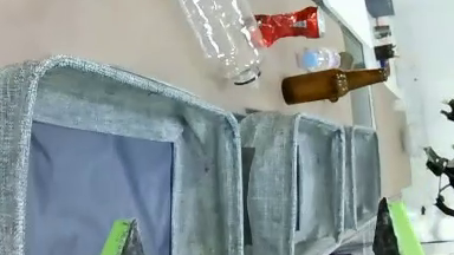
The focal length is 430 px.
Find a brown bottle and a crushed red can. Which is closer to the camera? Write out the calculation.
Brown bottle: at (328, 84), depth ≈ 75.3 cm
Crushed red can: at (306, 21), depth ≈ 63.4 cm
Compare the depths: 63.4 < 75.3
Answer: crushed red can
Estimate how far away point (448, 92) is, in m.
2.936
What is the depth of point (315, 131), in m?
0.766
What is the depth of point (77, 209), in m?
0.375
